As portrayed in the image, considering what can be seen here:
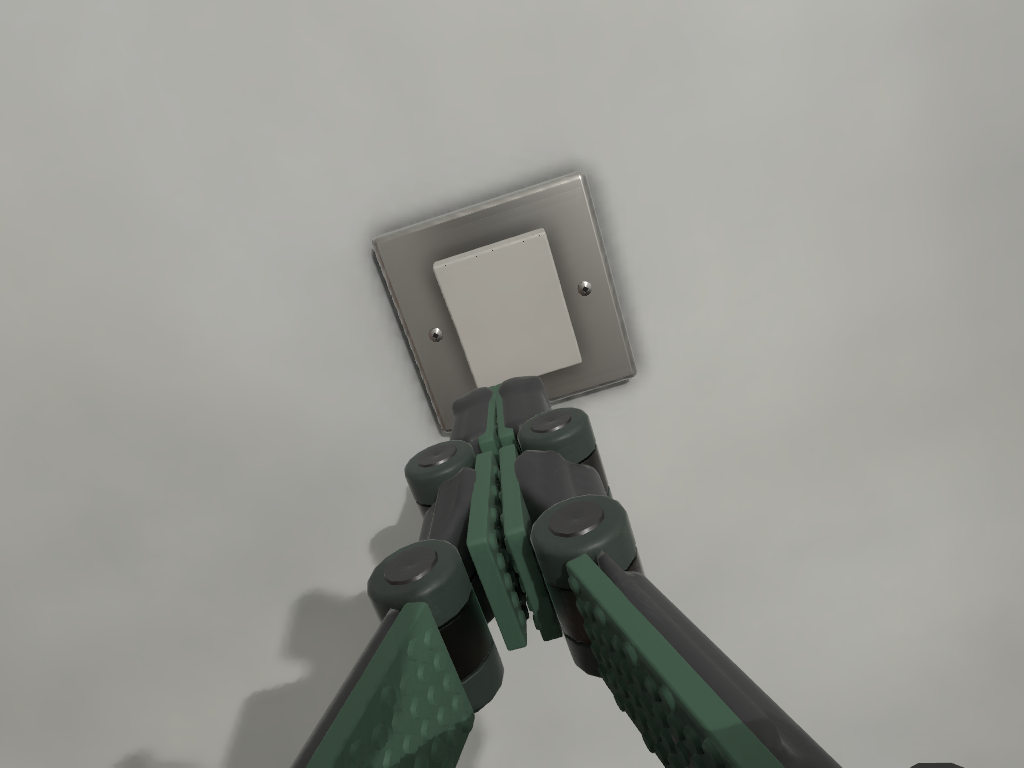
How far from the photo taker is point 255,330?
280 mm

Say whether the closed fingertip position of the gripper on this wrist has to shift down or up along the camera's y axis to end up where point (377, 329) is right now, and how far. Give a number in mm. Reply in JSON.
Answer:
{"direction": "up", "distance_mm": 39}

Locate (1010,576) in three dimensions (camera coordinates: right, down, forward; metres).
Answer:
(0.242, 0.094, 0.332)

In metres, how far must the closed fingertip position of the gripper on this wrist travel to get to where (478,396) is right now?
0.017

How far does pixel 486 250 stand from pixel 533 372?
0.176 ft

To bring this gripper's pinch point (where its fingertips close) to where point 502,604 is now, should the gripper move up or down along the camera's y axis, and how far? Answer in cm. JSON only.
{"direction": "down", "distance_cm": 2.1}

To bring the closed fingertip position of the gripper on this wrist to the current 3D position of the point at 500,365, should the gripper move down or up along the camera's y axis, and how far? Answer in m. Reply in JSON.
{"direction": "up", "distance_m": 0.024}

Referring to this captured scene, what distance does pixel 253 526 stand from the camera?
0.310 meters

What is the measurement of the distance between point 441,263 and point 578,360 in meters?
0.067

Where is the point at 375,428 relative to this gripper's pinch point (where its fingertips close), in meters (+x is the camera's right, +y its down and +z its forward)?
(-0.059, 0.002, 0.126)

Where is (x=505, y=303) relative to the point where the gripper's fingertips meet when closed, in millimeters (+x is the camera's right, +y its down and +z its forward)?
(-2, -48, 94)

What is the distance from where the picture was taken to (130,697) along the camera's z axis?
0.341m

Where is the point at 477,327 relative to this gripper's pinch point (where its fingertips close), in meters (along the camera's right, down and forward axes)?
(-0.013, -0.039, 0.098)

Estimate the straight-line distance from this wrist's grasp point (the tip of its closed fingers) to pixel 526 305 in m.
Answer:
0.106

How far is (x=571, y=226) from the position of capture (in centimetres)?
26.0

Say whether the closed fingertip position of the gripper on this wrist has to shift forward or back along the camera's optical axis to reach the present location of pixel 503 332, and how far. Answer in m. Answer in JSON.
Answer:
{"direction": "forward", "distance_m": 0.099}

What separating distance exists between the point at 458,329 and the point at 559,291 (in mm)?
42

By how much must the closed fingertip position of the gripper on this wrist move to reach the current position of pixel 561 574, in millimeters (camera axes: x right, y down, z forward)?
(8, 12, -66)

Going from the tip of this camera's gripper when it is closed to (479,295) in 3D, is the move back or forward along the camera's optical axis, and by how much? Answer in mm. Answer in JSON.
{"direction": "forward", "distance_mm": 91}

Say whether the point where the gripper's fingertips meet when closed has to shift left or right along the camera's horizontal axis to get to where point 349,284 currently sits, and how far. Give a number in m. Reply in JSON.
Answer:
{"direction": "left", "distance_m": 0.065}
